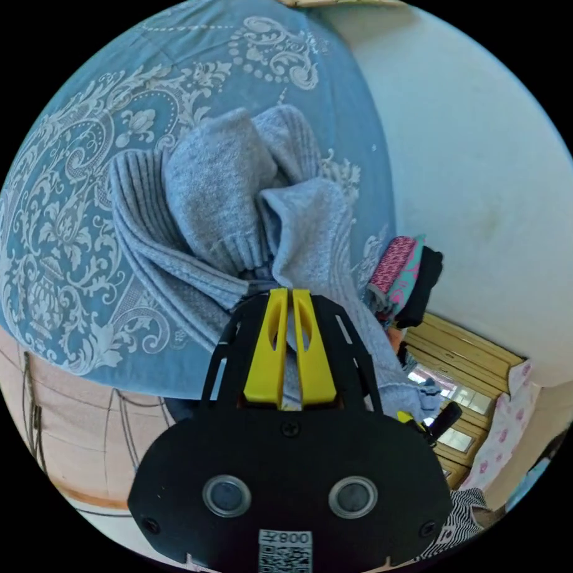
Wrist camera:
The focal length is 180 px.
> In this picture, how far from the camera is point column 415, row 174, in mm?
591 millimetres
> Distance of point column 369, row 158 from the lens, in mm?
465 millimetres
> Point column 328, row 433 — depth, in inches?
1.7 inches
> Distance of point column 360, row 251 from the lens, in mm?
680 millimetres
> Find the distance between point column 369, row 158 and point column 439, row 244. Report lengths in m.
0.792 metres
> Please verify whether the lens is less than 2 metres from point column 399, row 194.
Yes
